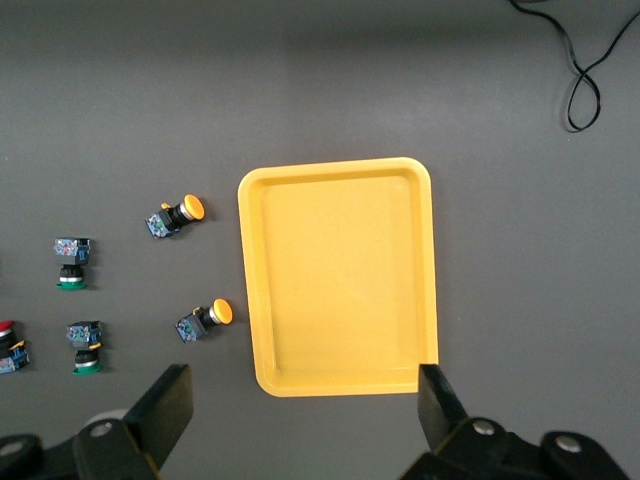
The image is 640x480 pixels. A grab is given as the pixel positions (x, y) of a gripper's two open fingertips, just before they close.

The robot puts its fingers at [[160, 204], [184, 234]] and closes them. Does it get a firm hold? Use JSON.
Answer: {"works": true}

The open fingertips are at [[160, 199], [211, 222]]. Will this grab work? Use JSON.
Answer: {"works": true}

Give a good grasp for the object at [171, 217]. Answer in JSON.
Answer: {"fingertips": [[163, 200], [186, 233]]}

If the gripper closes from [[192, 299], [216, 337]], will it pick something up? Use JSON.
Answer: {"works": true}

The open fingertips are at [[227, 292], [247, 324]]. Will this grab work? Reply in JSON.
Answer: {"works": false, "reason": "misses"}

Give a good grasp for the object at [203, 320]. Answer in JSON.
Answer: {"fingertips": [[197, 300], [215, 334]]}

